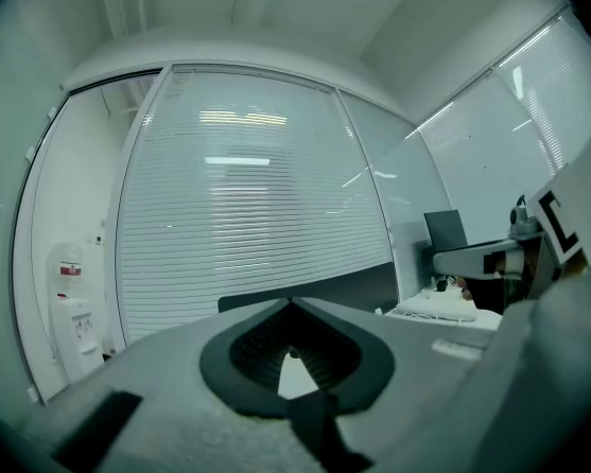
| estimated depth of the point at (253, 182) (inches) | 23.8 |
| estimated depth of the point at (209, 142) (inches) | 22.2 |
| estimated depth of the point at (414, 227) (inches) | 37.4 |
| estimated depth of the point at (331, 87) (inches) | 37.7 |
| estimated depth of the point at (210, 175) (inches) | 21.5 |
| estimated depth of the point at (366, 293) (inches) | 25.9 |
